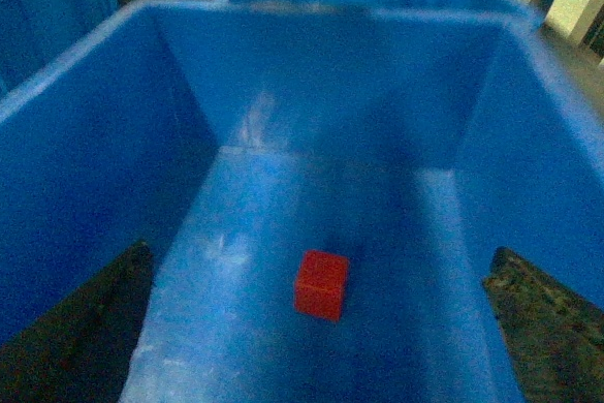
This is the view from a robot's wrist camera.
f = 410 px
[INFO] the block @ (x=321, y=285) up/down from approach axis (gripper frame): 15.8 centimeters down.
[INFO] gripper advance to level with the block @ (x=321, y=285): 13.9 centimeters.
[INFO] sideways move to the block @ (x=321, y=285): 1.6 centimeters right.
